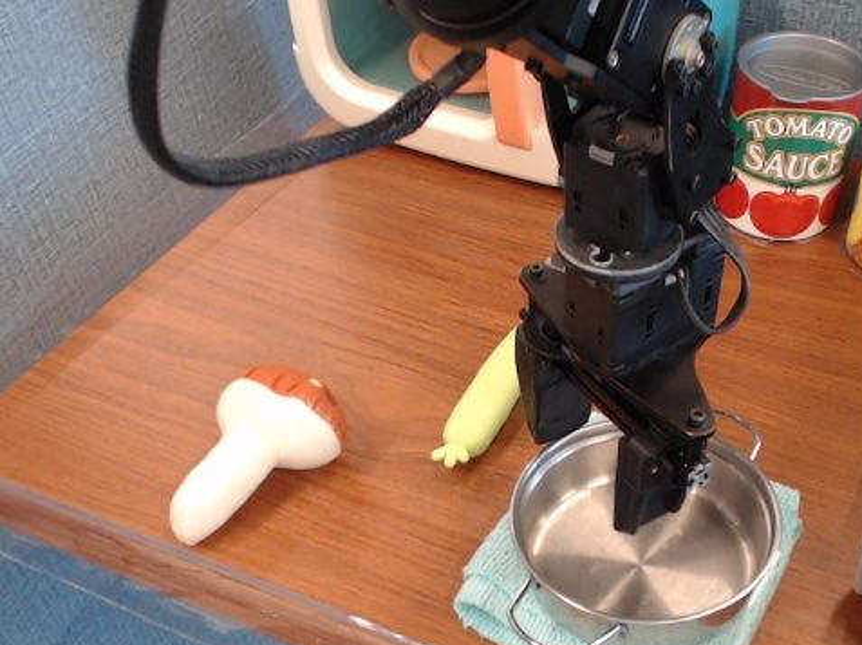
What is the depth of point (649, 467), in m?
0.359
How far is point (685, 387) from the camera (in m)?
0.357
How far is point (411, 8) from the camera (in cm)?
23.2
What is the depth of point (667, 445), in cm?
35.8
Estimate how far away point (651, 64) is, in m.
0.275
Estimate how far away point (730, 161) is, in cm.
33.5
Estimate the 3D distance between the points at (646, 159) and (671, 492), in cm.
13.3
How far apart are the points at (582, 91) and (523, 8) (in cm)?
7.1
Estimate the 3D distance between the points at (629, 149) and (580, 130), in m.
0.017
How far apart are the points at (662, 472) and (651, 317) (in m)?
0.052
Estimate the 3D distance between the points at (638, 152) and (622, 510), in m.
0.132
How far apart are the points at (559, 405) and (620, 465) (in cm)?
5.7
